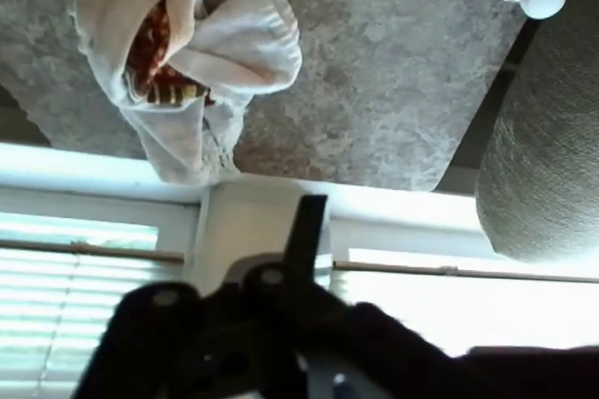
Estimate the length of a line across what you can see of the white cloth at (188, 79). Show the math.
Physical size ~ 18.4 cm
Endpoints: (93, 72), (287, 87)
Apparent size = sqrt((287 - 93)**2 + (87 - 72)**2) = 195 px
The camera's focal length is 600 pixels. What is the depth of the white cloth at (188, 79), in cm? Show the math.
Distance from the camera = focal length * physical size / apparent size = 600 * 18.4 / 195 = 56.6 cm
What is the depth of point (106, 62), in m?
0.519
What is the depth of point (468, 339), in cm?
97.9
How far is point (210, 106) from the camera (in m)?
0.647
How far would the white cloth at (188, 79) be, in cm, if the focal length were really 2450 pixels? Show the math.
Distance from the camera = focal length * physical size / apparent size = 2450 * 18.4 / 195 = 231.2 cm
